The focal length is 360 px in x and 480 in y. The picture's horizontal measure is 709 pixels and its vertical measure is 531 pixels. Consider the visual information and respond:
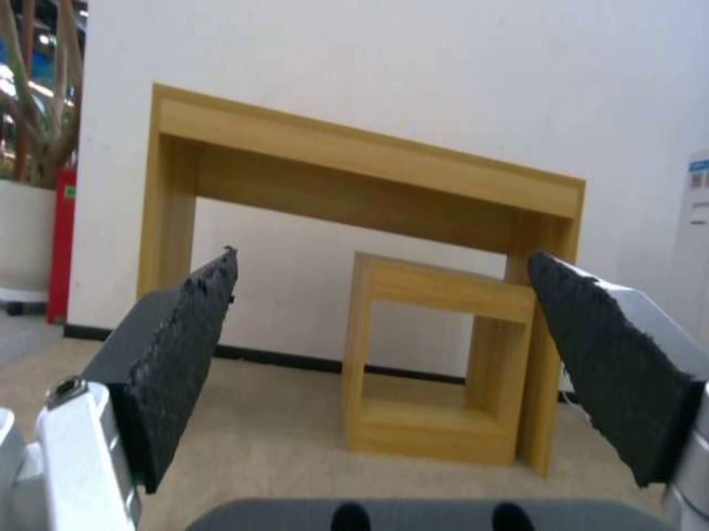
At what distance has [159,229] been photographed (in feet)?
3.422

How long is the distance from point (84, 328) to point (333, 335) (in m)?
1.087

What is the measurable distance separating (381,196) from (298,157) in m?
0.430

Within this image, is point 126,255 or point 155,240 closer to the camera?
point 155,240

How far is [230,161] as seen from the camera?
1275 mm

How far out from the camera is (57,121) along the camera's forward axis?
1.800m

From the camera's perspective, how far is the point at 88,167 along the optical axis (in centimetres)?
152.4

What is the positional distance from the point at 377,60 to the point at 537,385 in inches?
48.48

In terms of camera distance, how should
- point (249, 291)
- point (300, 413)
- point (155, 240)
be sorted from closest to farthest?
point (155, 240) → point (300, 413) → point (249, 291)

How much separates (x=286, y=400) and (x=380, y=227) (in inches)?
24.59

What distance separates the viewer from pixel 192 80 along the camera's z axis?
1.561m

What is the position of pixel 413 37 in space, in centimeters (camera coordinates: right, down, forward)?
(27.8, -80.3, 167.3)

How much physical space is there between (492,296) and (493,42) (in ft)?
3.542

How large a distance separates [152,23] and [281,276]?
98.9 centimetres

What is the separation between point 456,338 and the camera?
174.7 cm

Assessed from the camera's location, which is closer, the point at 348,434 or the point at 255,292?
the point at 348,434

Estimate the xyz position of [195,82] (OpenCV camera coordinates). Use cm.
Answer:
(-69.8, -60.1, 156.1)

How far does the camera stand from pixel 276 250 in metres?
1.644

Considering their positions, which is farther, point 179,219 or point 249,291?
point 249,291

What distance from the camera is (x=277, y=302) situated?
5.421 feet

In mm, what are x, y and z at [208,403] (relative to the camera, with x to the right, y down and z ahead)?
(-510, 366, 1246)

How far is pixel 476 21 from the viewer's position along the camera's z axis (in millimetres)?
1705

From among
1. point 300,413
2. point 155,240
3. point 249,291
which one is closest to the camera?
point 155,240
